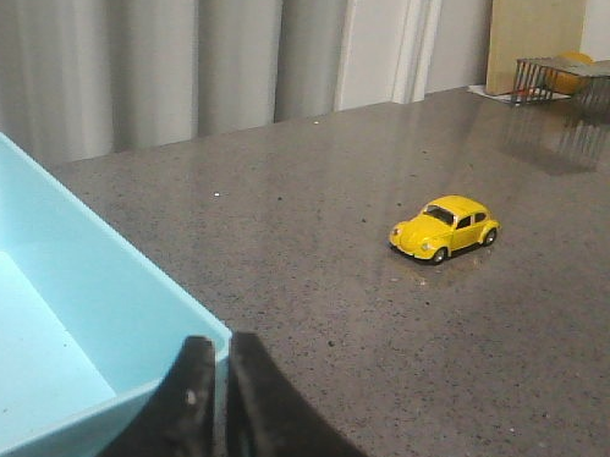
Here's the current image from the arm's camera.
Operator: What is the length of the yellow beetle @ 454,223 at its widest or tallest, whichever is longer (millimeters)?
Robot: 90 mm.
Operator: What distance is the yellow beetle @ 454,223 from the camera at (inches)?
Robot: 20.3 in.
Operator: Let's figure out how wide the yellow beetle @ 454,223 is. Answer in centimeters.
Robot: 5.1 cm.
